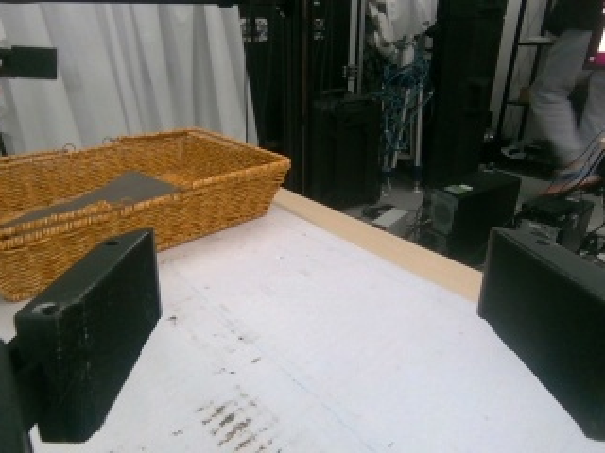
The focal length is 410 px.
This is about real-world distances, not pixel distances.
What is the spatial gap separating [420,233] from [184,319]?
148.4 centimetres

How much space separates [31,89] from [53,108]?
0.101m

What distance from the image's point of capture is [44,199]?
25.80 inches

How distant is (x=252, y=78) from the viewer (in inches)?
81.49

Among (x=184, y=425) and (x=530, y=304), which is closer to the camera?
(x=530, y=304)

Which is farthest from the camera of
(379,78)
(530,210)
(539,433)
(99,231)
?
(379,78)

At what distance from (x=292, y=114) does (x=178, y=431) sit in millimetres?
1294

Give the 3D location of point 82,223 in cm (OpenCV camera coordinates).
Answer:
(-22.8, -0.3, 41.3)

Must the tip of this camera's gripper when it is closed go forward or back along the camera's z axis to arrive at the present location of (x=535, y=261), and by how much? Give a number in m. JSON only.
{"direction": "back", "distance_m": 0.030}

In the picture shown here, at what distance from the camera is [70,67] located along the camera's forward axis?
1609 millimetres

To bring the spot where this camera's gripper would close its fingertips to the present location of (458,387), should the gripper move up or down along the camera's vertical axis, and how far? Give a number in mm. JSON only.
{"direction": "down", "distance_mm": 119}

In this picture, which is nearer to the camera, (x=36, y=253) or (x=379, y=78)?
(x=36, y=253)

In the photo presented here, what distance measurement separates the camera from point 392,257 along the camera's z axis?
1.757 feet

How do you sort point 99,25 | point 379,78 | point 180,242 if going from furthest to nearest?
1. point 379,78
2. point 99,25
3. point 180,242

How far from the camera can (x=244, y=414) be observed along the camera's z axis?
11.76 inches

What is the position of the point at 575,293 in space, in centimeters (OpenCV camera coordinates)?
(4.8, 1.2, 7.4)

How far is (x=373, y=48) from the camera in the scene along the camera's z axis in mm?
2529

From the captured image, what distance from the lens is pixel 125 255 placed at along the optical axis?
0.227ft

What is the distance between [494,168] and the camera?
279.2 cm

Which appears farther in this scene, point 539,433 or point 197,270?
point 197,270

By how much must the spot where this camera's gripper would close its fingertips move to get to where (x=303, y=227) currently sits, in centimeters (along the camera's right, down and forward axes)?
(-0.3, -0.5, 46.8)

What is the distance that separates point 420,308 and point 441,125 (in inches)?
83.88

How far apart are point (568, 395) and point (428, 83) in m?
2.487

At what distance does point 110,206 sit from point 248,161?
255 millimetres

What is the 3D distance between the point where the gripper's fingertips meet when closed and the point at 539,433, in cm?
27.2

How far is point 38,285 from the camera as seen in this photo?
426 mm

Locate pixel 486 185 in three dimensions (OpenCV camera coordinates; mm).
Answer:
(726, -161, 1652)
